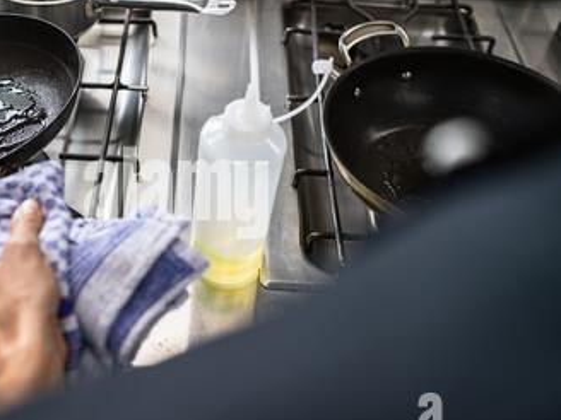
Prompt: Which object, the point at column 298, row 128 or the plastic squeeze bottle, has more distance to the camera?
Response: The point at column 298, row 128.

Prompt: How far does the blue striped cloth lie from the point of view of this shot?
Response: 93.4 centimeters.

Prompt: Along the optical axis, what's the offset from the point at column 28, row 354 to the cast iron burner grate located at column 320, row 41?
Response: 51.0 centimeters.

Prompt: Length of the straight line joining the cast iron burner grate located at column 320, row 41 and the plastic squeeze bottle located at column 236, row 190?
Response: 38.2 centimeters.

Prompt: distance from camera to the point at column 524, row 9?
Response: 140.8 centimeters.

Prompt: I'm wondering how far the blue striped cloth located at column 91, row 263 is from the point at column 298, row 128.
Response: 39.0 centimeters.

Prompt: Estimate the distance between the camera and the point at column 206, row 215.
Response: 105.2 centimeters.

